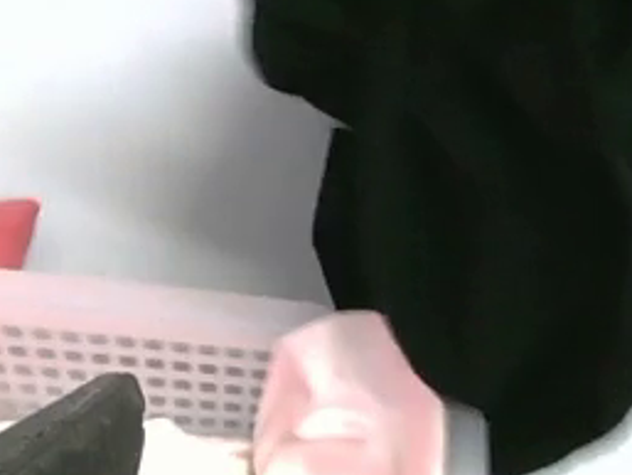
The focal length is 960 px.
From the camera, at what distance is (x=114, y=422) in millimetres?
139

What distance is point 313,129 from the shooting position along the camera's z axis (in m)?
0.527

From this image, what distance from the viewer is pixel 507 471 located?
341mm

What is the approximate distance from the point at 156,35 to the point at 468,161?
1.019 feet

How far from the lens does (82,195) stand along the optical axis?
0.500 m

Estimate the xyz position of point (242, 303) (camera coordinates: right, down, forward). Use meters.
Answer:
(-0.027, 0.026, 0.370)

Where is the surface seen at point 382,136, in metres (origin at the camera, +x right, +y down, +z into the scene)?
(0.020, -0.030, 0.289)

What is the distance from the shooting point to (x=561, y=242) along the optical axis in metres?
0.278

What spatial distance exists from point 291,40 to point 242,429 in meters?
0.191

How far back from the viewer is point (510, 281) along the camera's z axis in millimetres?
292

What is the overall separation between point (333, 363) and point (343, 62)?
0.117 metres

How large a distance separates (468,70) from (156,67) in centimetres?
30.3

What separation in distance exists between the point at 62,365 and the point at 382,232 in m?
0.156

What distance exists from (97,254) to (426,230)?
22.8 centimetres

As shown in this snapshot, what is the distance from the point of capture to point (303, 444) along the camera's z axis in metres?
0.381

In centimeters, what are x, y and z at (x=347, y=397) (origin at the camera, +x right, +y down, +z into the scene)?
(1.2, 6.0, 35.6)

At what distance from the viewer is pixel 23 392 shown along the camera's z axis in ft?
1.348

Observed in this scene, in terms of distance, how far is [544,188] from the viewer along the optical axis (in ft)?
0.893
